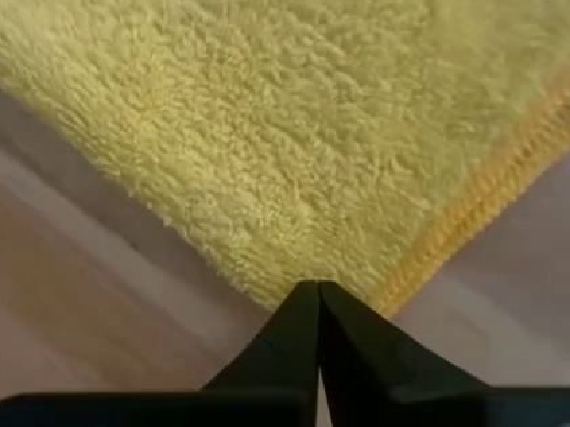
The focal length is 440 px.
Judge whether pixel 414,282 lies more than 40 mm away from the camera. Yes.
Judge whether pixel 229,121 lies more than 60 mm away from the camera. Yes.
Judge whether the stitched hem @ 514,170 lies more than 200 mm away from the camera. No.
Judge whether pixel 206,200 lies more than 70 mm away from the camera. Yes.
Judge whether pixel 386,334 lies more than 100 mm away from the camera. No.
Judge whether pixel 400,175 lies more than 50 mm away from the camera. Yes.
